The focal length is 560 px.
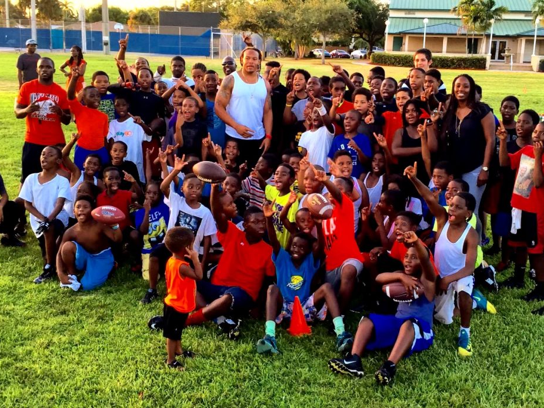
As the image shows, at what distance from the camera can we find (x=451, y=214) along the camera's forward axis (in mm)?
4830

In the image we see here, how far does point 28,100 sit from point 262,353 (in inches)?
192

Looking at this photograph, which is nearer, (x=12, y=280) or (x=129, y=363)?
(x=129, y=363)

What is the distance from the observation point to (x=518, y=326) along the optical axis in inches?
197

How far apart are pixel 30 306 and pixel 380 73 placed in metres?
5.63

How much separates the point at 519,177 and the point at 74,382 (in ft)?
15.3

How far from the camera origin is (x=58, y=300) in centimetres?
551

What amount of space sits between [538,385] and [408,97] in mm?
3525

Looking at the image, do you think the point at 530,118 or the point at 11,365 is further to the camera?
the point at 530,118

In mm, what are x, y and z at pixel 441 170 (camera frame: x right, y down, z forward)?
(1712, -340, 5614)

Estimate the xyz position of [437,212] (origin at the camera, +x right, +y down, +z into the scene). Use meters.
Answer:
(1.51, 0.08, 5.07)

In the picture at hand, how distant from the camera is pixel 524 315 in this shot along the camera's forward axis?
17.1ft

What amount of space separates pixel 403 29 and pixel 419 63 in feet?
169

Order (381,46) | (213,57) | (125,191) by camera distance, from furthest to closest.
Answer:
(381,46)
(213,57)
(125,191)

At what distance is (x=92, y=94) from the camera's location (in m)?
7.15

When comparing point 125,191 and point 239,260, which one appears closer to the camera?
point 239,260

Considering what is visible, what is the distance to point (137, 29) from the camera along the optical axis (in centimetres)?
5691

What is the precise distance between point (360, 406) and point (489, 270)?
2660 millimetres

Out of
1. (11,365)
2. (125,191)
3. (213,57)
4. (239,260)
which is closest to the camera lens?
(11,365)

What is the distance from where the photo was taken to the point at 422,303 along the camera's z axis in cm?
462

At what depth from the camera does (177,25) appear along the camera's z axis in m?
70.5

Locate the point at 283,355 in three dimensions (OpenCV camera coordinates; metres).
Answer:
(0.09, 1.23, 4.51)

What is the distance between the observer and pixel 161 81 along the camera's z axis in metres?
8.81
